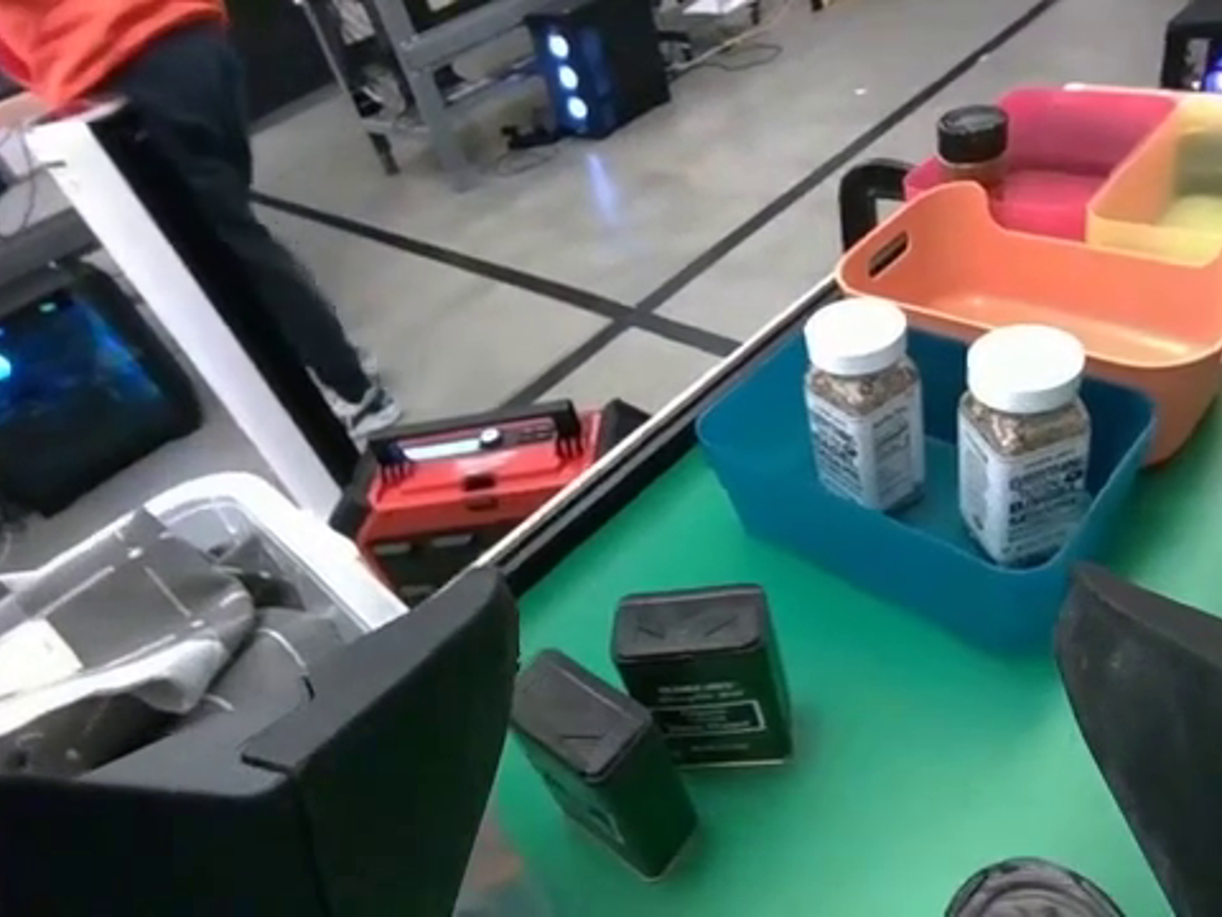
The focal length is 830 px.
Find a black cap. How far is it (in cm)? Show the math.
Location: (971, 131)
Edges: (938, 135), (1006, 135)
Span in pixels = 1006 - 938 = 68 px
Actual span ≈ 4.2 cm
Depth = focal length × actual span / span in pixels = 830 × 4.2 / 68 = 51.3 cm
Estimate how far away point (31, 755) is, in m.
0.201
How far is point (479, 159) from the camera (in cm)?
347.5
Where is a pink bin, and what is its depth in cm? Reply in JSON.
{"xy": [1078, 131], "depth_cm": 62.9}
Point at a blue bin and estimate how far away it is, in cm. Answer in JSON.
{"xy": [910, 556], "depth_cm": 35.1}
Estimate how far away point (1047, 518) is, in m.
0.364
